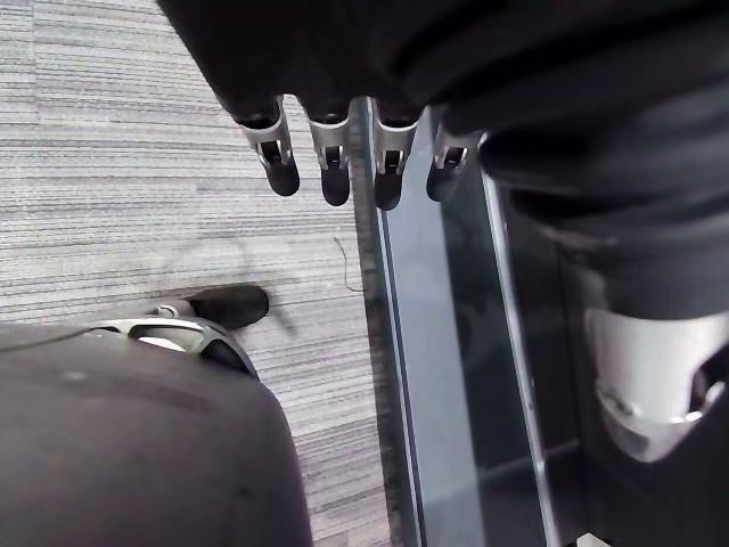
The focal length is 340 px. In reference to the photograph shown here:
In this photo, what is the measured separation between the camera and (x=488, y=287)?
56.0cm

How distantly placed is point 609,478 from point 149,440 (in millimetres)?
689

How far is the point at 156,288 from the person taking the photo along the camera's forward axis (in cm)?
52.2

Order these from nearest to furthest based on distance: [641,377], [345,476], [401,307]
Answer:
1. [641,377]
2. [401,307]
3. [345,476]

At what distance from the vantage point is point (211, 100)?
0.56 m

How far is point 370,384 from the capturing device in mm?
629

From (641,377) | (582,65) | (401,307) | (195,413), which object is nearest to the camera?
(582,65)

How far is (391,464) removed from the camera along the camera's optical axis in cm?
63.3

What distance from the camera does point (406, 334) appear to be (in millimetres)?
511

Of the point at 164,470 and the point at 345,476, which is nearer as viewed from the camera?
the point at 164,470

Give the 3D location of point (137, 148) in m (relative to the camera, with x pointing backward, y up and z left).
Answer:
(-0.524, 0.203, 0.358)

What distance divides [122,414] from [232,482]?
4.3 cm

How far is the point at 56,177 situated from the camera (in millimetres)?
490

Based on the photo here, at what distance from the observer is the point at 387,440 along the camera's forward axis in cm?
63.4

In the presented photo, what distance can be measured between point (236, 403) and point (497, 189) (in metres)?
0.54

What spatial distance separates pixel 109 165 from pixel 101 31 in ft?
0.68

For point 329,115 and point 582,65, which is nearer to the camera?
point 582,65

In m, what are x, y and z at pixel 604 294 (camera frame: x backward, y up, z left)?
(-0.087, -0.003, -0.057)

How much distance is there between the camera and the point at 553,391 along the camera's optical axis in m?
0.59

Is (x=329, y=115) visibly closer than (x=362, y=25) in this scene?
No

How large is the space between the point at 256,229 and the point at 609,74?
57.2 centimetres

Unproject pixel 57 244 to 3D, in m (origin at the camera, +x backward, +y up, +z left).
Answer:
(-0.485, 0.055, 0.445)

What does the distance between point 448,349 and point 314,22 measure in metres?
0.51
